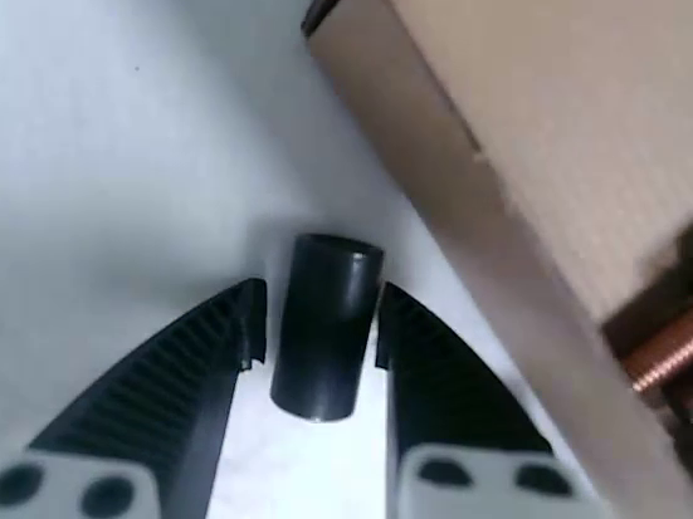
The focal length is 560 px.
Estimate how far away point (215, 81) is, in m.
0.124
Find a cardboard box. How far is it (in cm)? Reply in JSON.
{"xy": [542, 104], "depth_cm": 11.6}
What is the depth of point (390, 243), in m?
0.138
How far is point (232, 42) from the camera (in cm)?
12.3
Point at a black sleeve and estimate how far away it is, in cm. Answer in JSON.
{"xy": [325, 323], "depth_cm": 12.7}
